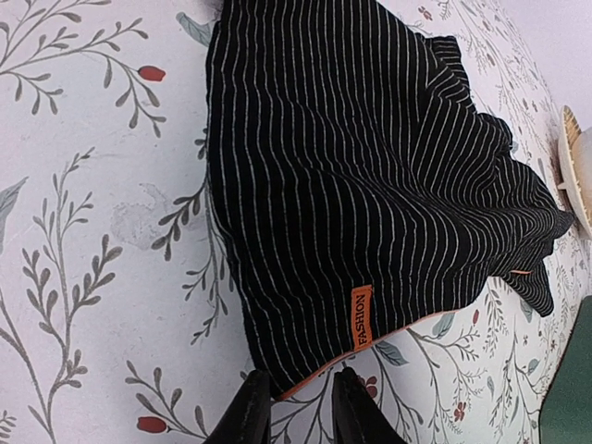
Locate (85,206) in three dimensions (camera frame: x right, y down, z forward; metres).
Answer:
(-0.072, -0.004, 0.090)

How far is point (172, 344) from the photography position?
9.6cm

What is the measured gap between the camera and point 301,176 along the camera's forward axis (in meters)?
0.114

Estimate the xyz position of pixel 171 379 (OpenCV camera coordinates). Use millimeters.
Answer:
(-44, 55, 94)

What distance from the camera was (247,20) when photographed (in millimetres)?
127

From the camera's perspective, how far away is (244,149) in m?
0.112

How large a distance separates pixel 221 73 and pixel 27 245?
0.327ft

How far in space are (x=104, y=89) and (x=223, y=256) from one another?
0.080 metres

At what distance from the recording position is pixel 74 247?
0.087 meters

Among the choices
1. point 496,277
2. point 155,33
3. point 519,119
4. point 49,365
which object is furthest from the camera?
point 519,119

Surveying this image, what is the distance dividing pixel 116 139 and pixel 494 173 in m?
0.183

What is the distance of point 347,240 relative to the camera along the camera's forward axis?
11.3 centimetres

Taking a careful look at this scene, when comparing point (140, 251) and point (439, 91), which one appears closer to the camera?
point (140, 251)

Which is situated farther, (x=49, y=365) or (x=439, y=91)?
(x=439, y=91)

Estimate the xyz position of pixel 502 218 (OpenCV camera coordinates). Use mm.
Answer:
(101, -1, 133)

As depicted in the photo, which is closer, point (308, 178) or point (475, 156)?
point (308, 178)

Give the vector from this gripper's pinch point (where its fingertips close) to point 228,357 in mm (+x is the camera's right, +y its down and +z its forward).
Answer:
(-26, -3, 11)

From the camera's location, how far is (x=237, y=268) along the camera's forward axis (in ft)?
0.364

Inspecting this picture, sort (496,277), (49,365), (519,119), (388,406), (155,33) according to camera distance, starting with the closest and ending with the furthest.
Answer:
(49,365) < (155,33) < (388,406) < (496,277) < (519,119)

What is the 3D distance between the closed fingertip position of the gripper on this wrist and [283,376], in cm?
1.8

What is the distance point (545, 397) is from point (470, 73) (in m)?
0.327

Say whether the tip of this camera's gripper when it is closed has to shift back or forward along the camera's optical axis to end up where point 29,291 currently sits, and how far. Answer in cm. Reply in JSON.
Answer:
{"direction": "back", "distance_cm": 1.7}

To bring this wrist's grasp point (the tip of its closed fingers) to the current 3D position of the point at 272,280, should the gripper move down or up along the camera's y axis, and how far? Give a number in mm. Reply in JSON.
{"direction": "up", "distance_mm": 31}

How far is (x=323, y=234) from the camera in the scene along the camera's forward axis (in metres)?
0.113

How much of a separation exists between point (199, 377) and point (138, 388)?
0.022 meters

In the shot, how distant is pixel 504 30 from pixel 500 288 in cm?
36.6

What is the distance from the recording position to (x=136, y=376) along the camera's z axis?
89 millimetres
